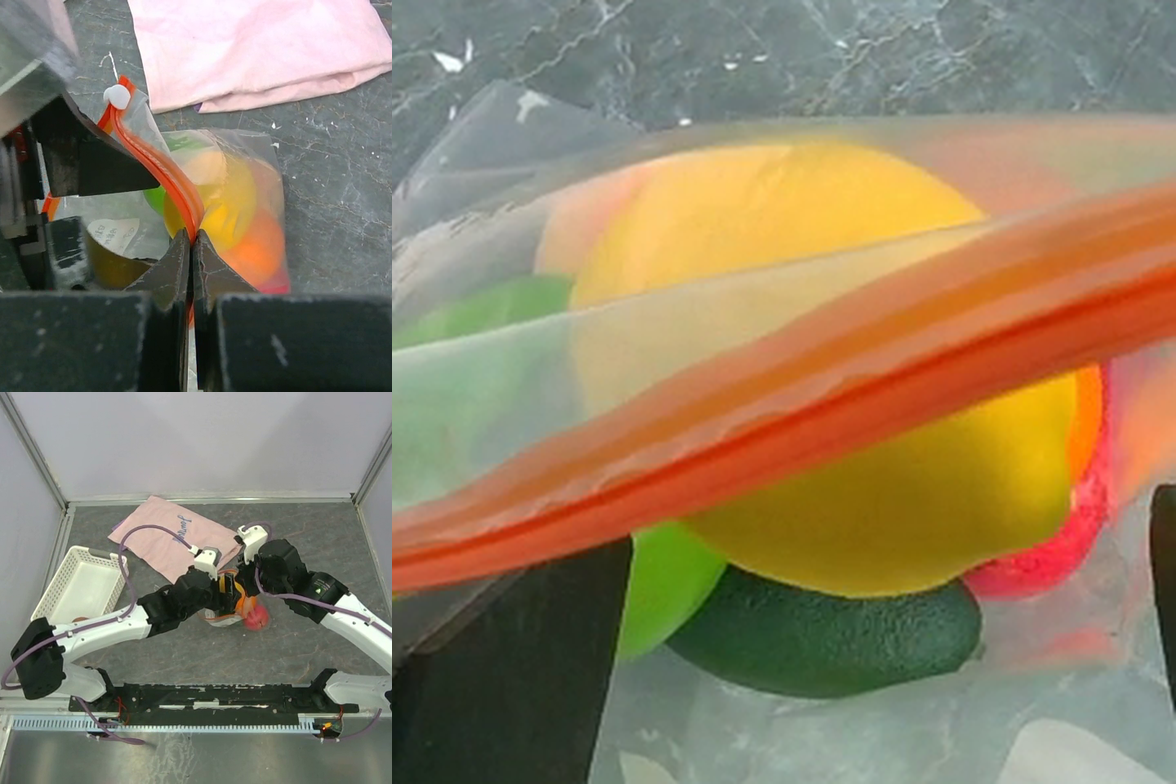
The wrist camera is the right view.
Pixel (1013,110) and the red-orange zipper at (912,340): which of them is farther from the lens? I'd go with pixel (1013,110).
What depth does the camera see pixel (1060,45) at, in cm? Estimated at 37.5 cm.
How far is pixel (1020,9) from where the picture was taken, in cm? 37.3 cm, roughly.
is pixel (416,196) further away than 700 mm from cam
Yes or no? no
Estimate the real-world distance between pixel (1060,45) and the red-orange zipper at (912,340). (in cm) Approximately 32.7 cm.
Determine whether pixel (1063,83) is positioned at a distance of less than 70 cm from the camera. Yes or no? yes
